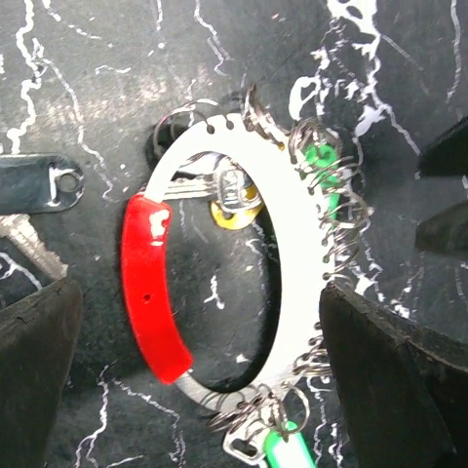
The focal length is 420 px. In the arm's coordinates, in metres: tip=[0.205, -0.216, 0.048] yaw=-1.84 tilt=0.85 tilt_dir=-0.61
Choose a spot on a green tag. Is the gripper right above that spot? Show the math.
Green tag: pixel (281, 448)
Where the gripper would land: (172, 272)
Error right in the image: about 0.054 m
Error up in the image: about -0.090 m
Image right, in the arm's axes = (cos(yaw), sin(yaw)) = (cos(-1.84), sin(-1.84)) = (-0.266, -0.964)
Image up, in the arm's axes = (-sin(yaw), cos(yaw)) = (0.964, -0.266)
Move = error right * image right + error up * image up = 0.054 * (-0.266, -0.964) + (-0.090) * (0.964, -0.266) = (-0.101, -0.028) m
Target = tip + move = (0.205, -0.216) + (-0.101, -0.028) = (0.104, -0.244) m
Distance to move = sqrt((-0.101)^2 + (-0.028)^2) = 0.105 m
Lined up (within 0.02 m)? 0.105 >= 0.02, so no
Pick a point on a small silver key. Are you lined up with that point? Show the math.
Small silver key: pixel (14, 228)
Where the gripper would land: (172, 272)
Error right in the image: about -0.062 m
Error up in the image: about 0.020 m
Image right, in the arm's axes = (cos(yaw), sin(yaw)) = (cos(-1.84), sin(-1.84)) = (-0.266, -0.964)
Image up, in the arm's axes = (-sin(yaw), cos(yaw)) = (0.964, -0.266)
Move = error right * image right + error up * image up = -0.062 * (-0.266, -0.964) + 0.020 * (0.964, -0.266) = (0.036, 0.054) m
Target = tip + move = (0.205, -0.216) + (0.036, 0.054) = (0.241, -0.162) m
Distance to move = sqrt(0.036^2 + 0.054^2) = 0.065 m
Lined up (within 0.02 m)? 0.065 >= 0.02, so no
